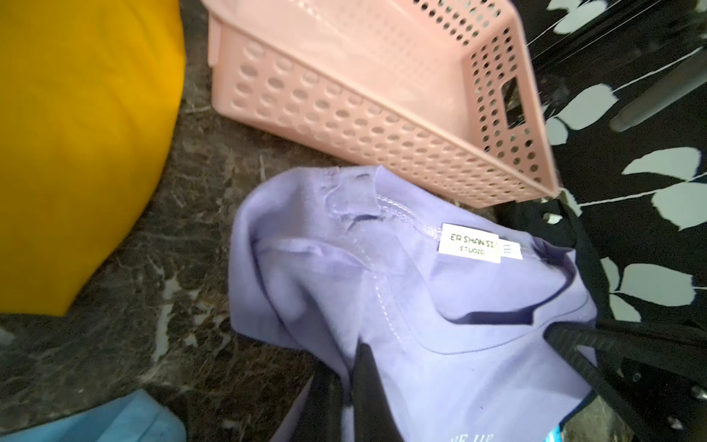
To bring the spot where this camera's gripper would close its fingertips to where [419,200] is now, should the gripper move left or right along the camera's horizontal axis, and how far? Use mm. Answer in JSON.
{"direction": "right", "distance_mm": 36}

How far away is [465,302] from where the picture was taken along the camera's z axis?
13.6cm

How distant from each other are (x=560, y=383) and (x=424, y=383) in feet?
0.39

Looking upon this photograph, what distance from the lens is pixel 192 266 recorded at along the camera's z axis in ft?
0.48

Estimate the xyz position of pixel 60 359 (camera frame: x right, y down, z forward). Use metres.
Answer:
(-0.129, 0.061, 0.111)

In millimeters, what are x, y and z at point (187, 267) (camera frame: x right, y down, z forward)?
(-93, 29, 144)

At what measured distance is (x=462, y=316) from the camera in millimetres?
136

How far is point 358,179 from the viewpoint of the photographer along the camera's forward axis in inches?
4.15

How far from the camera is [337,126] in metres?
0.17

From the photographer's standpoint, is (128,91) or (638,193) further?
(638,193)

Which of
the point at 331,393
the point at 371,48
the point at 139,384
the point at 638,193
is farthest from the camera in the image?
the point at 638,193

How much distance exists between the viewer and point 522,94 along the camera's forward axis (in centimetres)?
28.5

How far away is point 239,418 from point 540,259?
204 mm

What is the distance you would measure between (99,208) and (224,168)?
2.59 inches

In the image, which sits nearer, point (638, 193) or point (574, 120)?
point (638, 193)

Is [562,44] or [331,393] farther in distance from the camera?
[562,44]

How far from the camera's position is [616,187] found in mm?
505

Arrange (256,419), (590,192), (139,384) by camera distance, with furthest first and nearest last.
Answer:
(590,192) > (256,419) > (139,384)

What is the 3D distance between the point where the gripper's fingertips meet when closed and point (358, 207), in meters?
0.05

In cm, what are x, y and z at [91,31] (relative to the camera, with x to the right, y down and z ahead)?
(-13.5, -9.1, 12.9)

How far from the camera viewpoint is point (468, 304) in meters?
0.14

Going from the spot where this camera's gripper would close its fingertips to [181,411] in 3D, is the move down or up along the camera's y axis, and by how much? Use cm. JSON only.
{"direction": "down", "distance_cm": 4.5}

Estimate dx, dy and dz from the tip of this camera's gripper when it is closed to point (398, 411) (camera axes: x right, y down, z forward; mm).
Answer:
(21, 27, 8)

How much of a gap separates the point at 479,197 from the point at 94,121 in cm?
30.4

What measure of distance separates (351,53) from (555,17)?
53.5cm

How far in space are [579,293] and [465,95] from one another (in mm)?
272

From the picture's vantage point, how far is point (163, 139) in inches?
5.61
